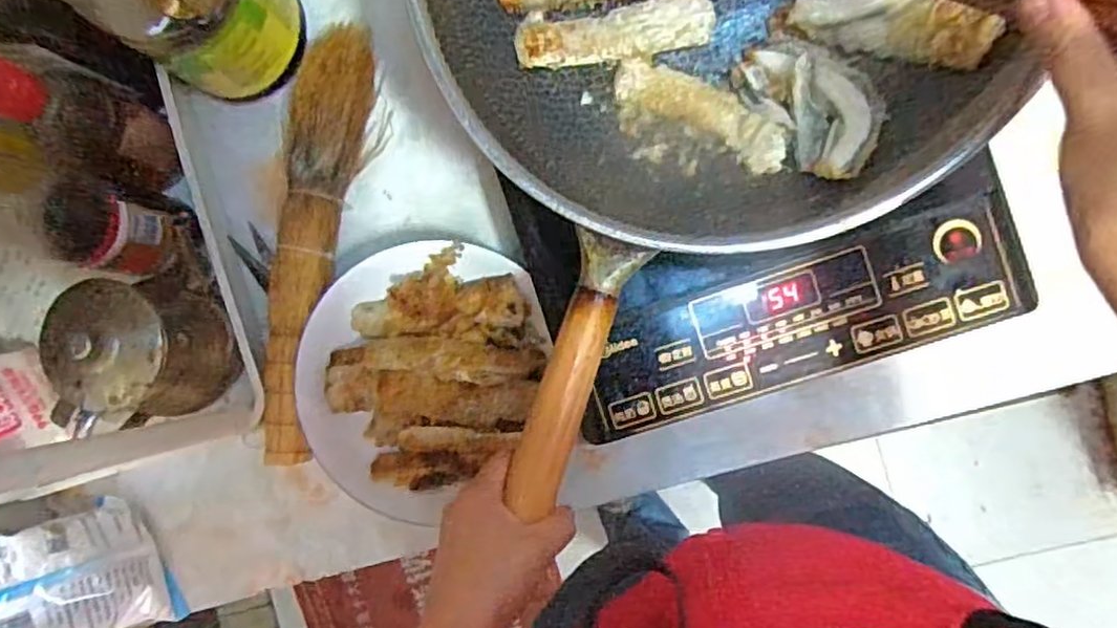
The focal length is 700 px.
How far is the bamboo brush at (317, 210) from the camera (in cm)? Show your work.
Edges: (342, 23), (283, 464)
Real size across the view ~ 31.8 cm
Apparent size = sqrt((342 - 283)**2 + (464 - 23)**2) = 445 px
Distance = focal length * real size / apparent size = 700 * 31.8 / 445 = 50.0 cm
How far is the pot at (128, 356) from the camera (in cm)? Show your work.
Edges: (38, 356), (241, 356)
Real size across the view ~ 13.9 cm
Apparent size = 241 - 38 = 203 px
Distance = focal length * real size / apparent size = 700 * 13.9 / 203 = 47.9 cm
